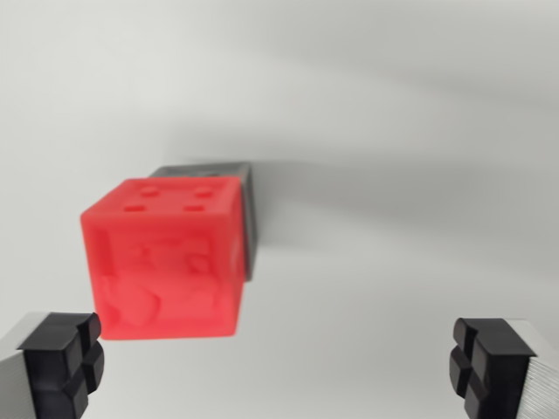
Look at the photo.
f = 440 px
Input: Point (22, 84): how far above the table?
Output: It's 0.0 cm up.
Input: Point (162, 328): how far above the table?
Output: Its height is 10.4 cm.
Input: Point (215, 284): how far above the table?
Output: Its height is 10.5 cm.
